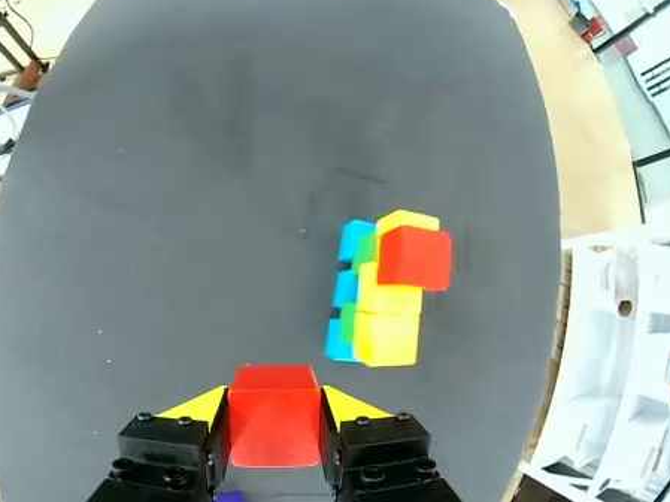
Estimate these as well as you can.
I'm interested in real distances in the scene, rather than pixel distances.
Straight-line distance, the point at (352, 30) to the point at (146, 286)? Measured in 3D, the distance from the point at (352, 30) to the point at (146, 286) is 34.9 cm.
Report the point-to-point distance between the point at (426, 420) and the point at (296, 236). Between the point at (426, 420) and the point at (296, 236), the distance is 21.4 cm.
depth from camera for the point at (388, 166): Measured from the camera, the point at (388, 166) is 28.7 cm away.
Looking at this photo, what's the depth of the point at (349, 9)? The range from the camera to the point at (349, 9) is 31.1 cm.
